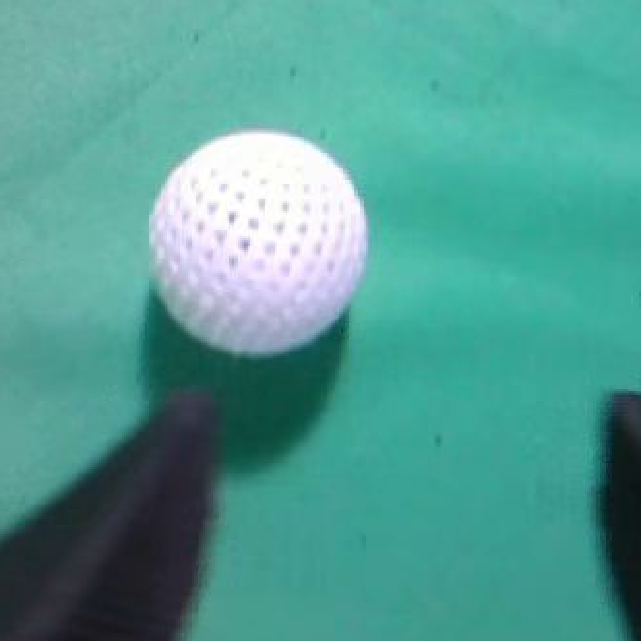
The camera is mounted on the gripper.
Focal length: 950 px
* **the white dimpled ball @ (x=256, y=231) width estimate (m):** 0.037
